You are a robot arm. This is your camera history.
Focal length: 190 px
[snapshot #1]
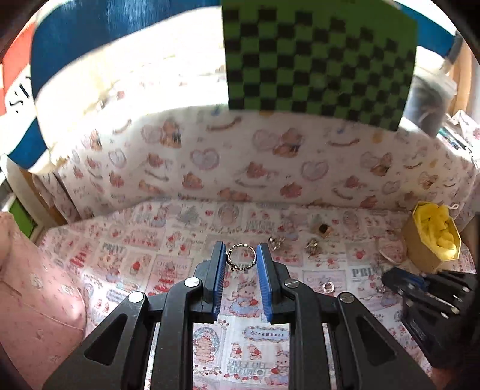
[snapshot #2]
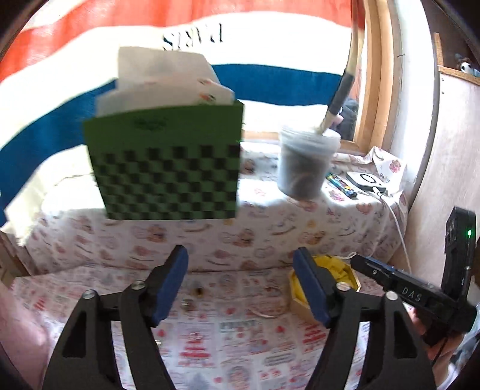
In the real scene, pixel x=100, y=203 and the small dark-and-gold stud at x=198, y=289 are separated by 208 millimeters, point to point.
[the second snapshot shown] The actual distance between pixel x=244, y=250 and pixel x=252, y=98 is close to 233 millimeters.
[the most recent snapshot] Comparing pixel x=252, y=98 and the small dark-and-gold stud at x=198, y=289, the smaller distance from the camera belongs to pixel x=252, y=98.
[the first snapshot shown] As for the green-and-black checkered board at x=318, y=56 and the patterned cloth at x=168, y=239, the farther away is the patterned cloth.
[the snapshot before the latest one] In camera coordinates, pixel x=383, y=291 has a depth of 148 millimeters.
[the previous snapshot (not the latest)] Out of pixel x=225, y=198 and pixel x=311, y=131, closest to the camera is pixel x=311, y=131.
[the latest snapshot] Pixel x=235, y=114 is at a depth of 152 millimeters.
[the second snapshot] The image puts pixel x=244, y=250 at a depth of 287 millimeters.
